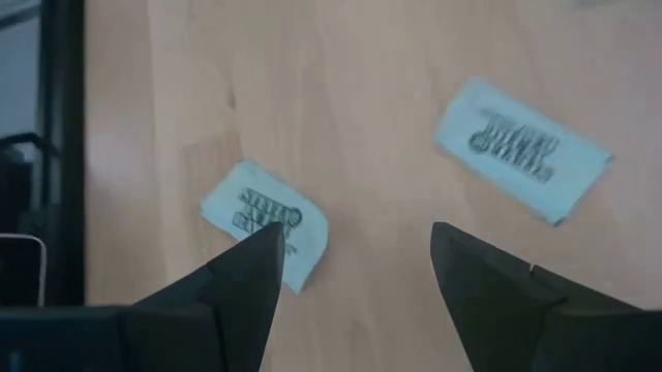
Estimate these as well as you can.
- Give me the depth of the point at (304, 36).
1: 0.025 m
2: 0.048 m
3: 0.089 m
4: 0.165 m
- 4
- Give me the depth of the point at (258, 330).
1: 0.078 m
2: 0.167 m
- 1
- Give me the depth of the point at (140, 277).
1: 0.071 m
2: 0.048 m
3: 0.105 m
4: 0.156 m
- 4
